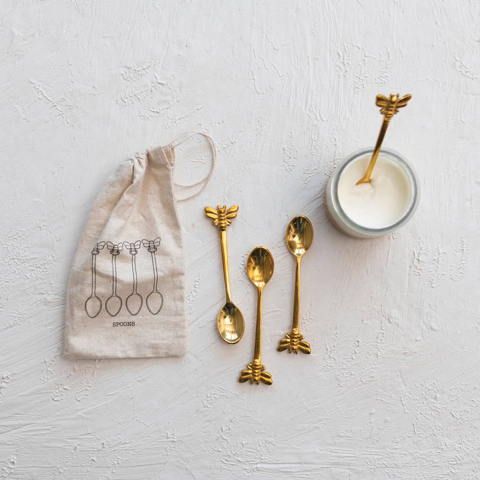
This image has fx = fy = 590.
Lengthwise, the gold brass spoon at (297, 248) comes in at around 12 centimetres.
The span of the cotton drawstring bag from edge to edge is 10 centimetres.
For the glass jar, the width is 8 centimetres.
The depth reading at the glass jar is 50 centimetres.
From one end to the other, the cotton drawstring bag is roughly 19 centimetres.
